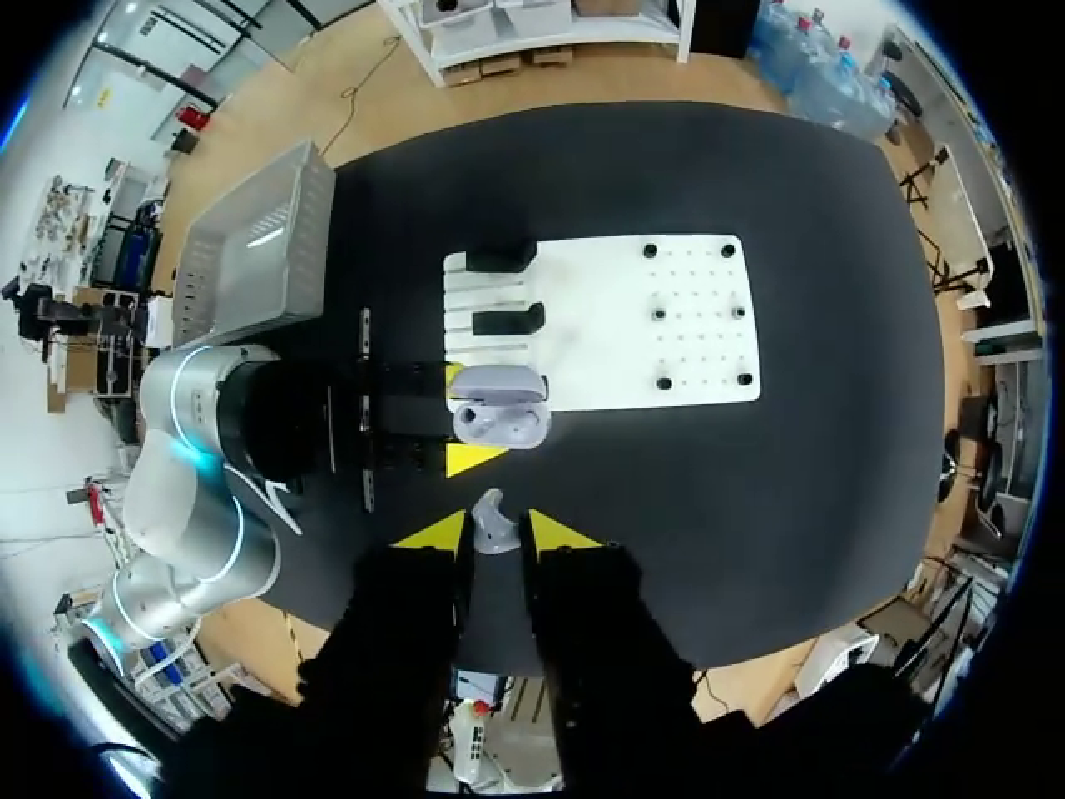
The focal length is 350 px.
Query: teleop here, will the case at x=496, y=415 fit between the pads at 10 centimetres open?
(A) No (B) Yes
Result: (B) Yes
